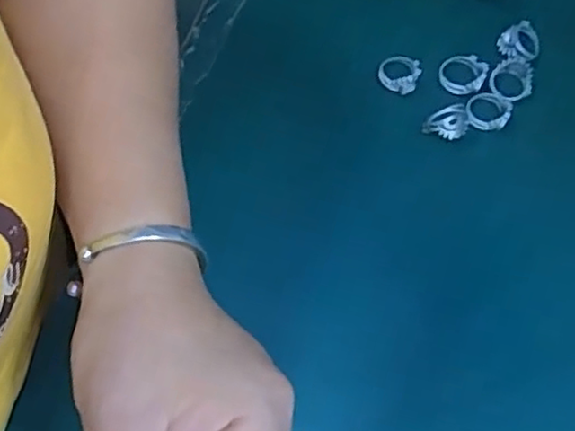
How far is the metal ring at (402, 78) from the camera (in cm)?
34.4
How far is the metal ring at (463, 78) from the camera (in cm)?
34.2
